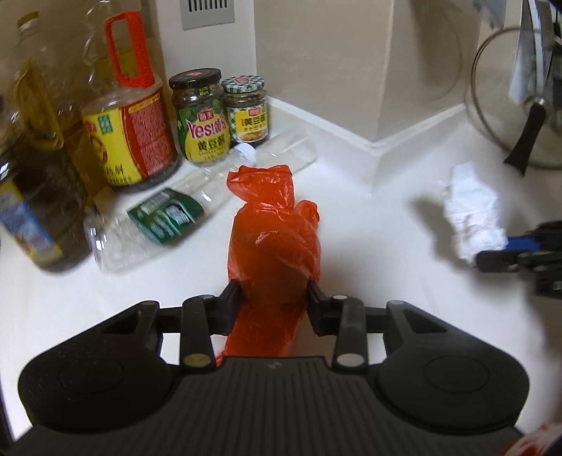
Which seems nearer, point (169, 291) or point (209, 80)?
point (169, 291)

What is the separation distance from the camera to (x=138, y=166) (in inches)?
10.97

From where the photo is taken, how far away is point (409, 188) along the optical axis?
30.8 centimetres

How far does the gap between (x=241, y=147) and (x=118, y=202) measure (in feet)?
0.572

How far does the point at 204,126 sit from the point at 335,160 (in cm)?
16.7

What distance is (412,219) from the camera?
270 mm

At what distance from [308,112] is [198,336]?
1.061 feet

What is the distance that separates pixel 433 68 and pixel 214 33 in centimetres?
30.9

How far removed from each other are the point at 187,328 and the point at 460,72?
1.888ft

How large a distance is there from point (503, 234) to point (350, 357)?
0.637ft

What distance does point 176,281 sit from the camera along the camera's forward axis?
22.0 cm

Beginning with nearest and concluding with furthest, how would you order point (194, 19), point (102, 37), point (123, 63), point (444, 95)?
point (102, 37)
point (123, 63)
point (194, 19)
point (444, 95)

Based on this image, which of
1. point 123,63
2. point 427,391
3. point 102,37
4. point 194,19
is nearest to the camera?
point 427,391

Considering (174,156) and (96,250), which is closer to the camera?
(96,250)

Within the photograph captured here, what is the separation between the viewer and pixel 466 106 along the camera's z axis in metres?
0.463

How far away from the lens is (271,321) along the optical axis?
0.134 m

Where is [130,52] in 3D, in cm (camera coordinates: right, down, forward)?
(-15.9, -18.7, 20.8)

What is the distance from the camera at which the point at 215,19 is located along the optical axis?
276 mm

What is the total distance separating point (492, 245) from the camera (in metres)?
0.158

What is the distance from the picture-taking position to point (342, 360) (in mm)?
62

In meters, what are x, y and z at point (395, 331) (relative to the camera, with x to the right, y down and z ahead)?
(0.038, 0.035, 0.075)

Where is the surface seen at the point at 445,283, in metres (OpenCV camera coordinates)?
(0.161, 0.056, 0.211)

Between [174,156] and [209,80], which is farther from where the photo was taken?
[174,156]
